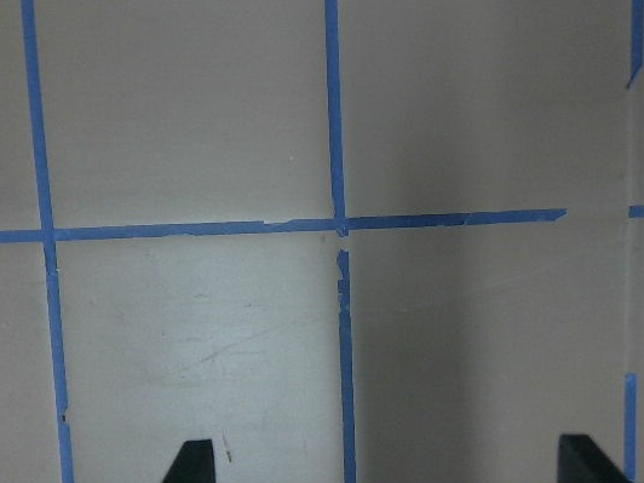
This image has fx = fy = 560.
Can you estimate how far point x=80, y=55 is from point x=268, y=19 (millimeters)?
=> Close to 152 mm.
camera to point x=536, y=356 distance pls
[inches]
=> Point x=536, y=356 sits about 18.3 in away.
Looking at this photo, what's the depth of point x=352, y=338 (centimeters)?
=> 46.8 cm from the camera.
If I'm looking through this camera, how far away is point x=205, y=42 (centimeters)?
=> Approximately 45.0 cm.
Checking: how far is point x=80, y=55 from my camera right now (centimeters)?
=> 45.3 cm.
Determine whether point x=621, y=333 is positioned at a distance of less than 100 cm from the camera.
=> Yes.
